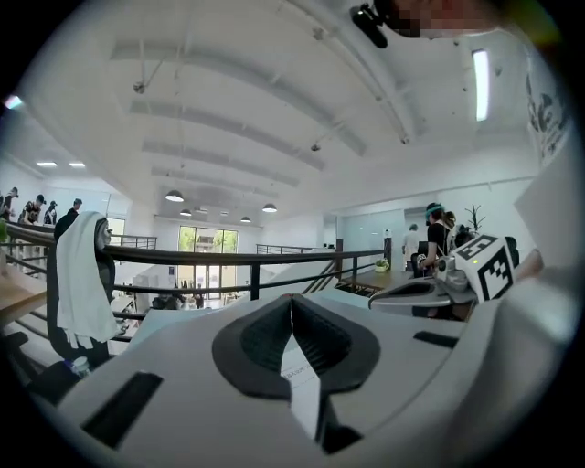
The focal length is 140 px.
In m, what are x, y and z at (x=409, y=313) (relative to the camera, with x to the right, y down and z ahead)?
(0.135, 0.097, 0.116)

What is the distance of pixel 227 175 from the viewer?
4.51m

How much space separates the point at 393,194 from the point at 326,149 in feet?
7.24

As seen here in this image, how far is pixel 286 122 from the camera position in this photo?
8.780ft

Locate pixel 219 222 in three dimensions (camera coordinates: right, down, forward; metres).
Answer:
(-3.403, -0.376, 6.042)

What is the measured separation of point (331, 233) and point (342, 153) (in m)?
3.02

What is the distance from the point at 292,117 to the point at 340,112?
1048 millimetres

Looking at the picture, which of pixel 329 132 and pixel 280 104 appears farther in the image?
pixel 329 132

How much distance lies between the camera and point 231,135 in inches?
116.15

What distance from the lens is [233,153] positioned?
3.66 m

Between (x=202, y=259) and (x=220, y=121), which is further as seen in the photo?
(x=220, y=121)

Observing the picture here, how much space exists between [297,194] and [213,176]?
3391 mm

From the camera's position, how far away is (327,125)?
2.50 metres

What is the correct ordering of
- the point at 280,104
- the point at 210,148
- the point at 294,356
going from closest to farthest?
the point at 294,356
the point at 280,104
the point at 210,148

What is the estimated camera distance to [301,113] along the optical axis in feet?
7.92

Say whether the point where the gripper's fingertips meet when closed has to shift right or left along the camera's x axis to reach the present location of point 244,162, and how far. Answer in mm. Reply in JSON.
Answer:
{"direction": "left", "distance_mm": 1593}

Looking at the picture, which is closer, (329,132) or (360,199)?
(329,132)

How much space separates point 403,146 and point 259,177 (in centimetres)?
469.9

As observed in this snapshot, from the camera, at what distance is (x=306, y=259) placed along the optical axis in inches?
46.81

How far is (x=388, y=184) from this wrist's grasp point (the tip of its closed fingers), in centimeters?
396.5

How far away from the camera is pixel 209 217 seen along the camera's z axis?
5769 millimetres

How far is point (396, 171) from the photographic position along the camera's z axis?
2804 millimetres

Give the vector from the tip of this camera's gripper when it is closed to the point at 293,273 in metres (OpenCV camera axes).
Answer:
(0.035, 0.978, 3.075)

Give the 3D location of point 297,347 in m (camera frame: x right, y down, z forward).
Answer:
(0.017, 0.370, 0.355)

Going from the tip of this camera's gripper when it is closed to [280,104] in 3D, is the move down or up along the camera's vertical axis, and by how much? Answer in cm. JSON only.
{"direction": "up", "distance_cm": 259.7}

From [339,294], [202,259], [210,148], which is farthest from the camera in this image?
[210,148]

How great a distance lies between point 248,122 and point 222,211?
4.38 metres
